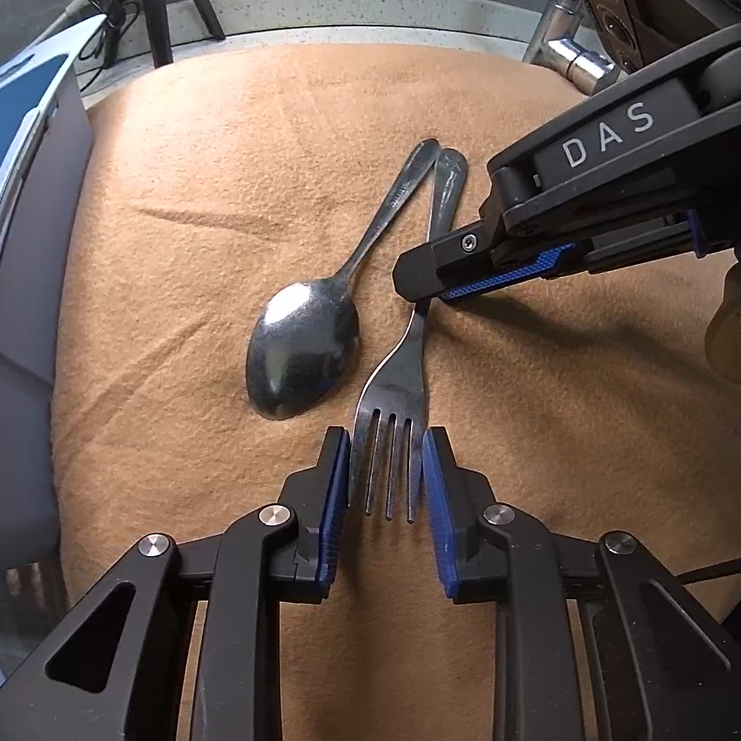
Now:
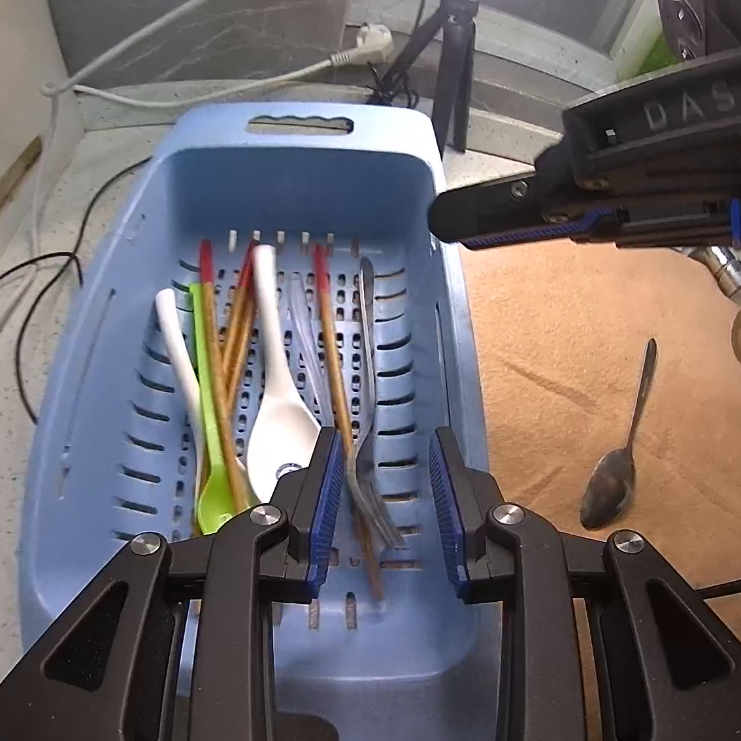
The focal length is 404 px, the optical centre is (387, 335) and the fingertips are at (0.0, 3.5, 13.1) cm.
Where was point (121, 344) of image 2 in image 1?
out of view
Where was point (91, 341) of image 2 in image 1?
out of view
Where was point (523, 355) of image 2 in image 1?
[167, 195]
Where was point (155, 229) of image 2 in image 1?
out of view
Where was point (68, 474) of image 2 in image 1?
out of view
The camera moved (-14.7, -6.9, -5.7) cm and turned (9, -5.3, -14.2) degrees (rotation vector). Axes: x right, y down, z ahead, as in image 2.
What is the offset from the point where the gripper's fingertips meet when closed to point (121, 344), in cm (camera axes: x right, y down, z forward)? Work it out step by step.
Same point in image 1: out of view, so can't triangulate
Depth ~ 17.5 cm
Right of the camera ~ -13.7 cm
Down from the camera ~ 0.4 cm
Offset = (right, down, depth) - fingertips = (-13.7, 0.4, 17.5) - (0.0, 3.5, 13.1) = (-13.7, -3.1, 4.4) cm
Between the fingers? no
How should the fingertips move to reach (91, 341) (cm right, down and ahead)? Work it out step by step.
Same point in image 1: out of view, so can't triangulate
Depth ~ 14.9 cm
Right of the camera ~ -13.6 cm
Down from the camera ~ 0.3 cm
Offset = (right, down, depth) - fingertips = (-13.6, 0.3, 14.9) - (0.0, 3.5, 13.1) = (-13.6, -3.2, 1.8) cm
Between the fingers? no
